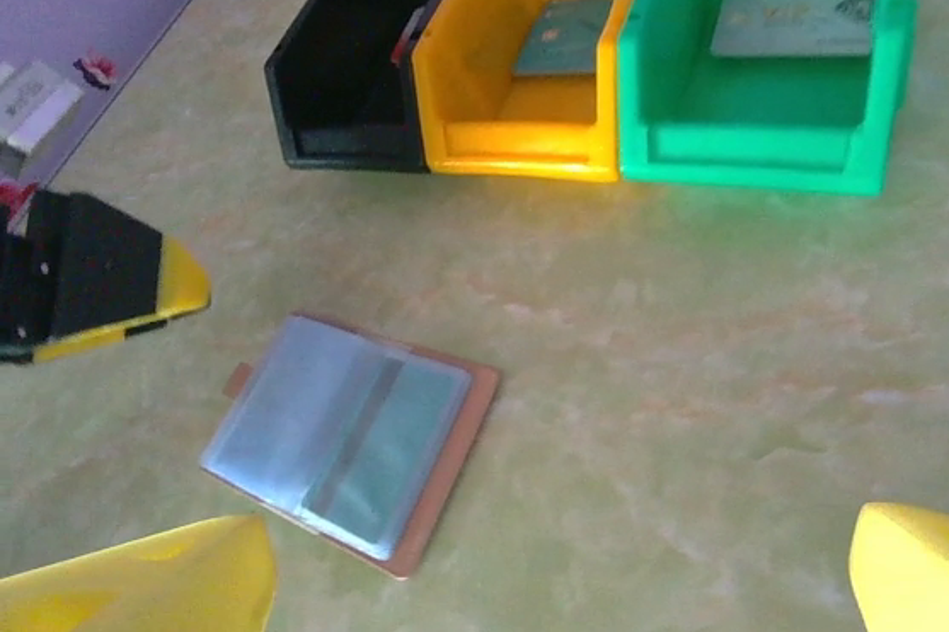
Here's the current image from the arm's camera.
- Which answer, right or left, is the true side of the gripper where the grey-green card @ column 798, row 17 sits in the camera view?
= right
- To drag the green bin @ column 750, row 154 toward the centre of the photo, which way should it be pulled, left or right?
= left
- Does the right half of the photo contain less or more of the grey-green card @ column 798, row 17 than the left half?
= more
